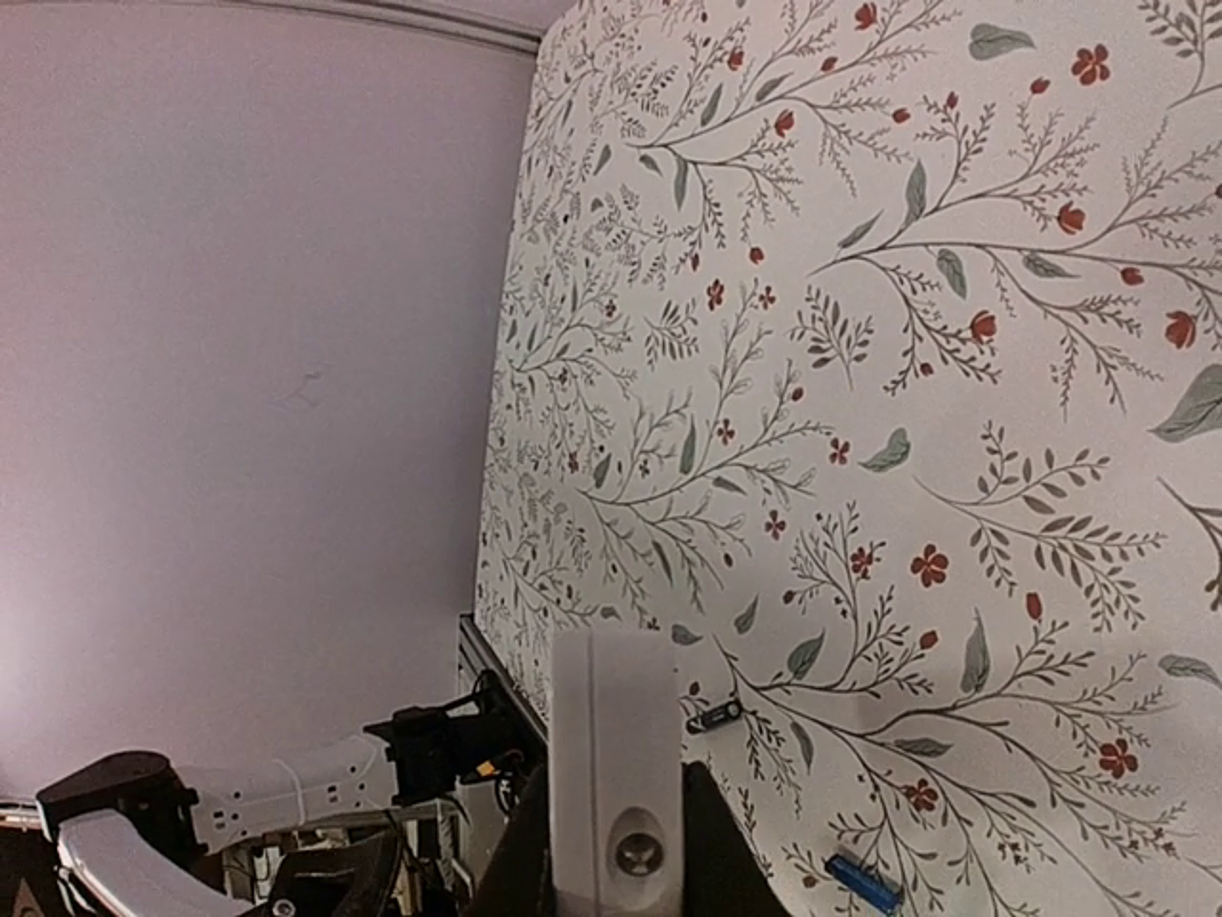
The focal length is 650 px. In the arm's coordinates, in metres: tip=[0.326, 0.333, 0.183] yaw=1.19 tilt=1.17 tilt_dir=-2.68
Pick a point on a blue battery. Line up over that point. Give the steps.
Blue battery: pixel (863, 883)
Spot straight below the gripper: (1065, 661)
Error right in the image ≈ -0.092 m
Error up in the image ≈ -0.104 m
Image right, in the arm's axes = (cos(yaw), sin(yaw)) = (cos(1.19), sin(1.19)) = (0.372, 0.928)
Image up, in the arm's axes = (-sin(yaw), cos(yaw)) = (-0.928, 0.372)
Move = error right × image right + error up × image up = -0.092 × (0.372, 0.928) + (-0.104) × (-0.928, 0.372) = (0.062, -0.124) m
Target = tip + move = (0.326, 0.333) + (0.062, -0.124) = (0.388, 0.209) m
Distance to move = √(0.062² + (-0.124)²) = 0.139 m
Lined up to begin with (within 0.02 m)? 0.139 ≥ 0.02, so no
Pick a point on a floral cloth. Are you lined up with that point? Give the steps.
Floral cloth: pixel (917, 383)
Spot straight below the gripper: (1065, 661)
Error right in the image ≈ -0.049 m
Error up in the image ≈ 0.111 m
Image right, in the arm's axes = (cos(yaw), sin(yaw)) = (cos(1.19), sin(1.19)) = (0.372, 0.928)
Image up, in the arm's axes = (-sin(yaw), cos(yaw)) = (-0.928, 0.372)
Move = error right × image right + error up × image up = -0.049 × (0.372, 0.928) + 0.111 × (-0.928, 0.372) = (-0.121, -0.004) m
Target = tip + move = (0.326, 0.333) + (-0.121, -0.004) = (0.205, 0.329) m
Distance to move = √((-0.121)² + (-0.004)²) = 0.121 m
Lined up (within 0.02 m)? 0.121 ≥ 0.02, so no
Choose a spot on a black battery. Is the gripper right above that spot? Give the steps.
Black battery: pixel (715, 719)
Spot straight below the gripper: (1065, 661)
Error right in the image ≈ -0.196 m
Error up in the image ≈ -0.034 m
Image right, in the arm's axes = (cos(yaw), sin(yaw)) = (cos(1.19), sin(1.19)) = (0.372, 0.928)
Image up, in the arm's axes = (-sin(yaw), cos(yaw)) = (-0.928, 0.372)
Move = error right × image right + error up × image up = -0.196 × (0.372, 0.928) + (-0.034) × (-0.928, 0.372) = (-0.041, -0.195) m
Target = tip + move = (0.326, 0.333) + (-0.041, -0.195) = (0.285, 0.138) m
Distance to move = √((-0.041)² + (-0.195)²) = 0.199 m
Lined up (within 0.02 m)? 0.199 ≥ 0.02, so no
